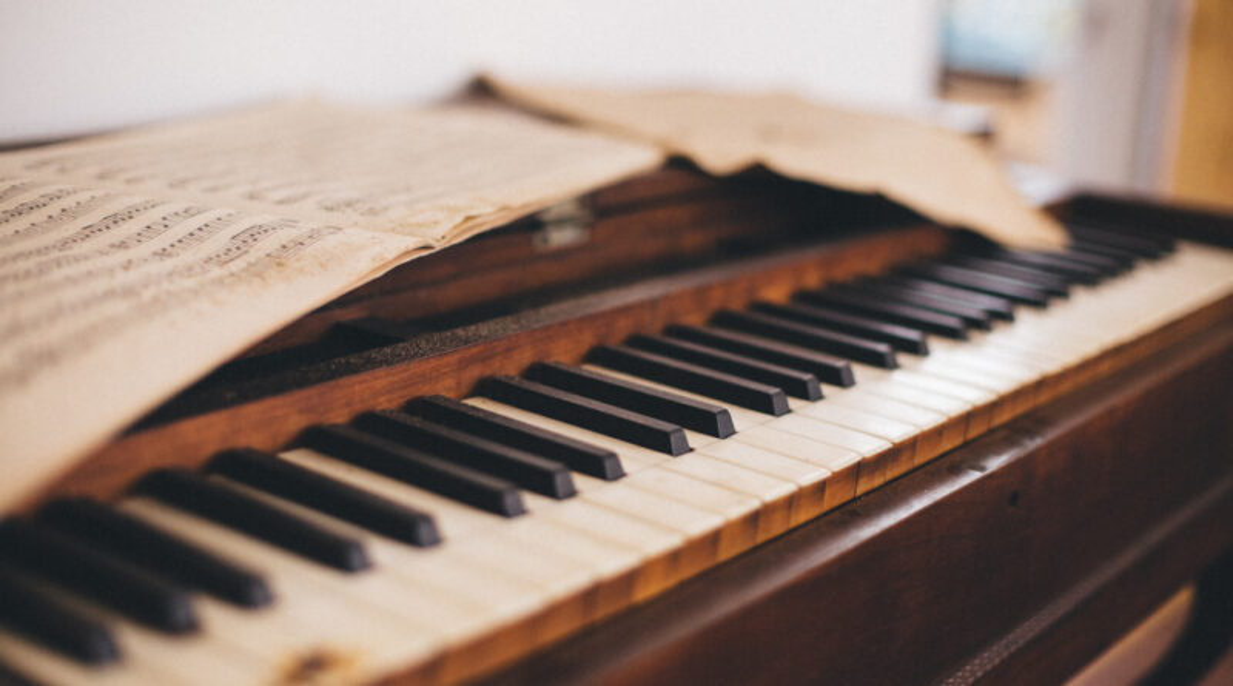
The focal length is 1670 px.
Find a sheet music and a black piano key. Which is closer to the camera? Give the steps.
Sheet music: at (811, 148), depth ≈ 93.9 cm
Black piano key: at (253, 518), depth ≈ 54.1 cm
Comparison: 54.1 < 93.9
Closer: black piano key
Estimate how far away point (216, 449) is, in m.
0.584
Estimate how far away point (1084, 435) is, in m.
0.771
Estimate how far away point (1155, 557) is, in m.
0.924
